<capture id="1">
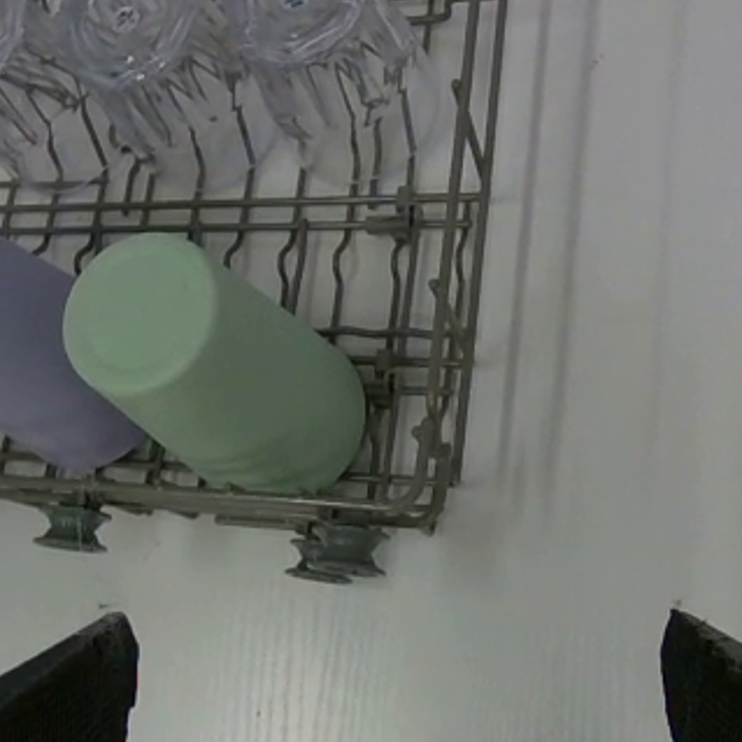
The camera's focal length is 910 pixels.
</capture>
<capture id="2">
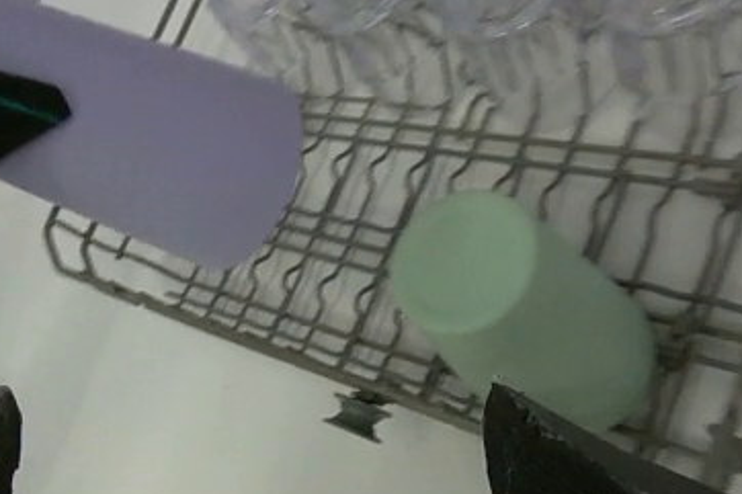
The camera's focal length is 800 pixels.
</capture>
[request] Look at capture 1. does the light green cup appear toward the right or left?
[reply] Left.
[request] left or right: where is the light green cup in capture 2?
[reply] Right.
